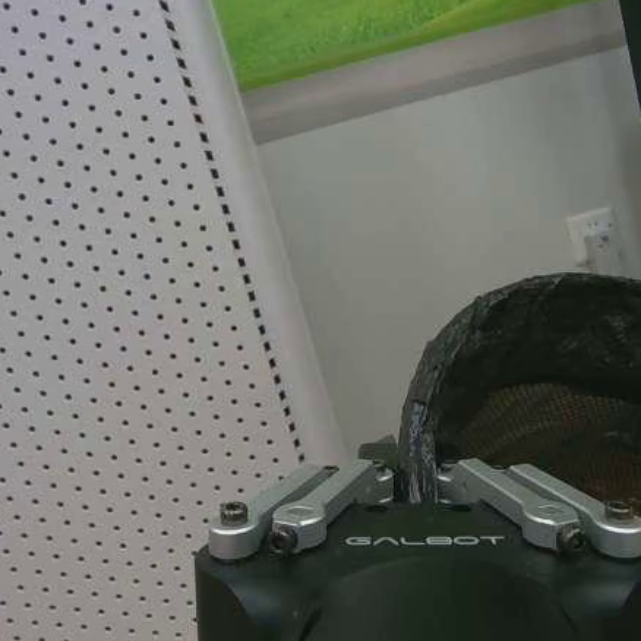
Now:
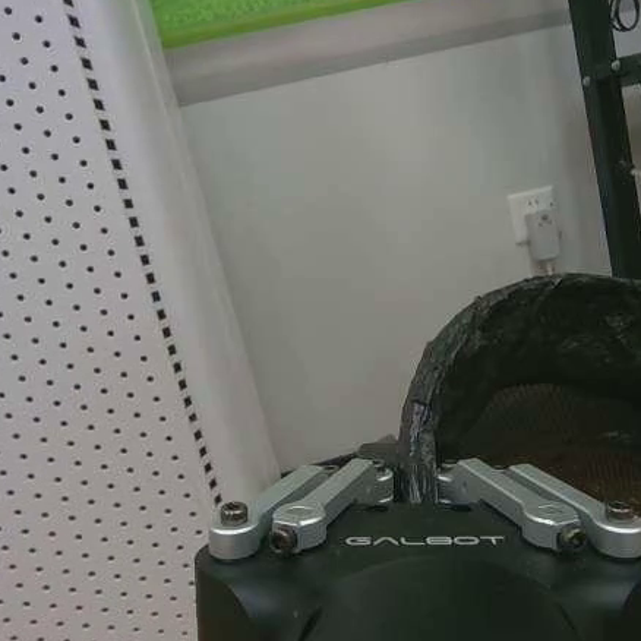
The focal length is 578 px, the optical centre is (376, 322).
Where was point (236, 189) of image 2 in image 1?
[303, 222]
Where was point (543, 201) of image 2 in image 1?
[602, 222]
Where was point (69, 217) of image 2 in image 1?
[186, 277]
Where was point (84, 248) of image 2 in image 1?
[198, 304]
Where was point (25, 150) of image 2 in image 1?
[147, 218]
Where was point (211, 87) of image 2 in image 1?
[278, 126]
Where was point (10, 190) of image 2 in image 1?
[134, 255]
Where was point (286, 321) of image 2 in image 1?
[352, 347]
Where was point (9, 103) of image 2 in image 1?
[133, 177]
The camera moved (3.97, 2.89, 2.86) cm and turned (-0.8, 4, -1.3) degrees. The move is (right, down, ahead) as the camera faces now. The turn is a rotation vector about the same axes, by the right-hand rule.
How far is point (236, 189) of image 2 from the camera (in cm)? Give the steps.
Match in image 1: (303, 222)
Lens distortion: small
Corrected for the turn = (303, 222) rotated by (0.8, -4, 1.3) degrees = (264, 210)
Shift in x = 264 - 236 = 28 px
Pixels from centre = 264 - 376 = -112 px
Depth = (focal length * move right - pixels from centre * move ahead) / shift = (578 * 3.97 - (-112) * 2.86) / 28 = (2294.66 - (-320.32)) / 28 = 2614.98 / 28 = 93.4 cm
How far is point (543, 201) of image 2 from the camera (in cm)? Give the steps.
Match in image 1: (602, 222)
Lens distortion: small
Corrected for the turn = (602, 222) rotated by (0.8, -4, 1.3) degrees = (559, 221)
Shift in y = 221 - 201 = 20 px
Pixels from centre = 221 - 322 = -101 px
Depth = (focal length * move down - pixels from centre * move ahead) / shift = (578 * 2.89 - (-101) * 2.86) / 20 = (1670.42 - (-288.86)) / 20 = 1959.28 / 20 = 98.0 cm
